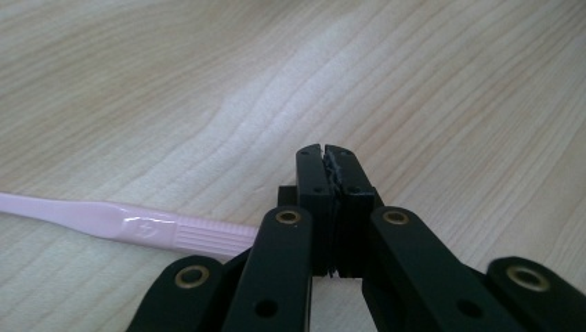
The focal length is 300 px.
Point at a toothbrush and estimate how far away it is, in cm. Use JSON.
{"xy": [123, 223], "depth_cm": 10.5}
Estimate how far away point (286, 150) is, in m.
0.121
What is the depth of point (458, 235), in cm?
12.6
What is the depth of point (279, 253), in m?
0.061
